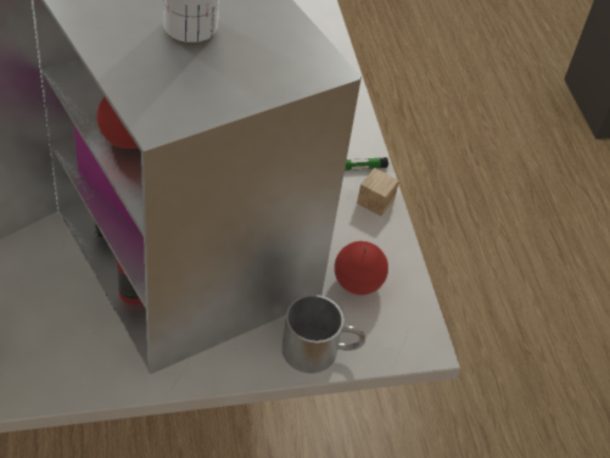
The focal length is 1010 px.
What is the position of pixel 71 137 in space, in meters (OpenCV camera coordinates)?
(-0.346, -0.136, 1.487)

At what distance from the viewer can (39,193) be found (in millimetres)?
1536

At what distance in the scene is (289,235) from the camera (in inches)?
53.45

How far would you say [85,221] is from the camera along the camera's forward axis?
1580mm

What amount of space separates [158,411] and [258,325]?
0.19m

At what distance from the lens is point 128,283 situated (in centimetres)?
144.9

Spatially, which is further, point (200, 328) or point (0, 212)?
point (0, 212)

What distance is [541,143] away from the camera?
9.114 feet

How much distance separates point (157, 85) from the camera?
1153mm

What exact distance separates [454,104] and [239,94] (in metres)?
1.78

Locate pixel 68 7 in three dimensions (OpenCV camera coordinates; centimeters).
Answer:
(-29.0, -27.2, 122.8)

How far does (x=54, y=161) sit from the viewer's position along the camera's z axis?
1.50 meters

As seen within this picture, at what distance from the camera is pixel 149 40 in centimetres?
120.2

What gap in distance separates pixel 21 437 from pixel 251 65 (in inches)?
46.59

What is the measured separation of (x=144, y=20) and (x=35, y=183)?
0.40 meters
